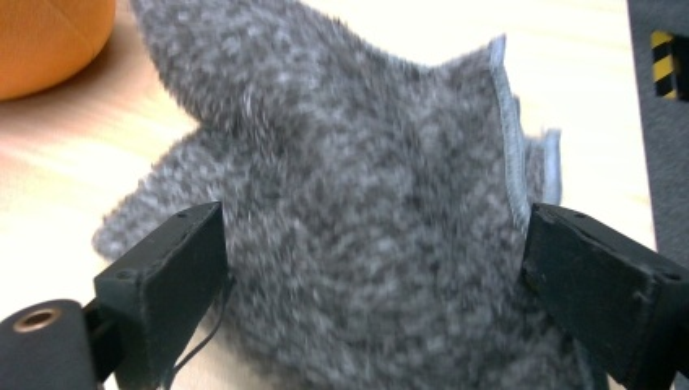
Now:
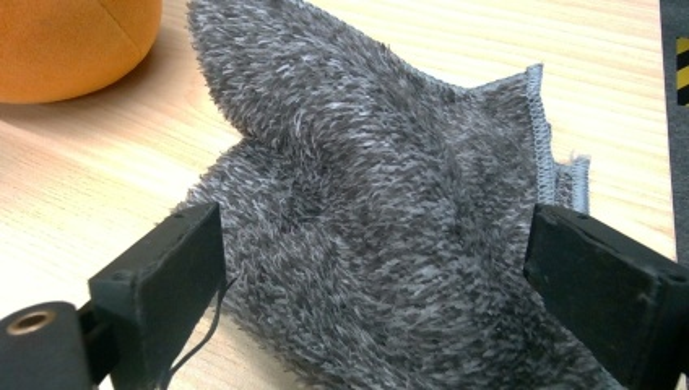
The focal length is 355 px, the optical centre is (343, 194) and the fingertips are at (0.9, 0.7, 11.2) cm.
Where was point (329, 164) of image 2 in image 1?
[284, 145]
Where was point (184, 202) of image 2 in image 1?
[135, 193]
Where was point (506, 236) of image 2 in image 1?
[474, 211]
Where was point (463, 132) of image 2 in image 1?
[428, 108]
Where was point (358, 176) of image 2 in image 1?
[312, 153]
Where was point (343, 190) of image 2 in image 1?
[300, 170]
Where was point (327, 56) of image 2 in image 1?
[274, 29]
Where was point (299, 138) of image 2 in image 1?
[251, 119]
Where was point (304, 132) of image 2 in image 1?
[255, 111]
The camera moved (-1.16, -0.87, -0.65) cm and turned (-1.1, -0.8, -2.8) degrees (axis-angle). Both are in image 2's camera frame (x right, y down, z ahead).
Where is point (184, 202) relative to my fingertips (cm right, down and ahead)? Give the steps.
Same point in image 1: (135, 193)
Lens distortion: small
Without the rotation = (135, 193) rotated by (1.1, 0.8, 2.8) degrees = (142, 176)
Disparity in x = 142 - 184 = -42 px
Pixels from centre = 142 - 343 = -201 px
Depth = (focal length · move right - pixels from centre · move ahead) / disparity = (355 · (-1.16) - (-201) · (-0.65)) / (-42) = (-411.8 - 130.65) / (-42) = -542.45 / (-42) = 12.9 cm
Right of the camera = (x - centre x) · depth / focal length = (184 - 343) · 12.9 / 355 = -5.8 cm
Down from the camera = (y - centre y) · depth / focal length = (202 - 194) · 12.9 / 355 = 0.3 cm
Offset = (right, down, depth) - fingertips = (-5.8, 0.3, 12.9) - (0.9, 0.7, 11.2) = (-6.7, -0.4, 1.7) cm
Is that point where the fingertips would close? no
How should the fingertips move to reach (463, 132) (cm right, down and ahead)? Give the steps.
Same point in image 1: (428, 108)
Lens distortion: small
Without the rotation = (428, 108) rotated by (1.1, 0.8, 2.8) degrees = (438, 105)
Disparity in y = 105 - 132 = -27 px
Pixels from centre = 105 - 194 = -89 px
Depth = (focal length · move down - pixels from centre · move ahead) / disparity = (355 · (-0.87) - (-89) · (-0.65)) / (-27) = (-308.85 - 57.85) / (-27) = -366.7 / (-27) = 13.6 cm
Right of the camera = (x - centre x) · depth / focal length = (463 - 343) · 13.6 / 355 = 4.6 cm
Down from the camera = (y - centre y) · depth / focal length = (132 - 194) · 13.6 / 355 = -2.4 cm
Offset = (right, down, depth) - fingertips = (4.6, -2.4, 13.6) - (0.9, 0.7, 11.2) = (3.7, -3.1, 2.4) cm
Is that point where the fingertips would close? no
